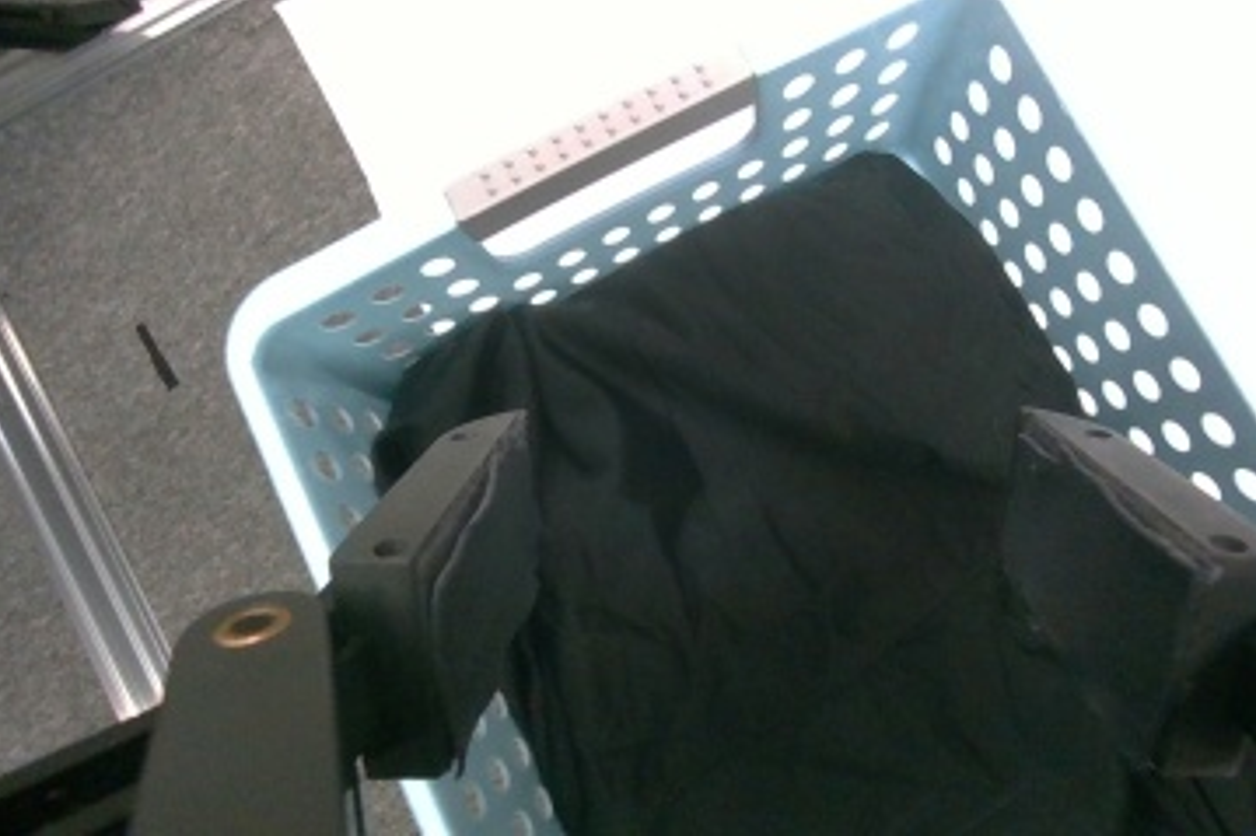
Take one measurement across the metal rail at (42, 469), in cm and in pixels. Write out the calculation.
Actual span ≈ 7.3 cm
Edges: (16, 482), (73, 455)
Apparent span = sqrt((73 - 16)^2 + (482 - 455)^2) = 63 px
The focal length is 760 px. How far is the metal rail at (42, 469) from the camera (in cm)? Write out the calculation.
Depth = focal length * actual span / apparent span = 760 * 7.3 / 63 = 88.1 cm
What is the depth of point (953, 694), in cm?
22.0
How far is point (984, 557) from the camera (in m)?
0.23
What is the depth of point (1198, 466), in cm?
19.4
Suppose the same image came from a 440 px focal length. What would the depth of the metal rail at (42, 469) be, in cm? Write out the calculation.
Depth = focal length * actual span / apparent span = 440 * 7.3 / 63 = 51.0 cm
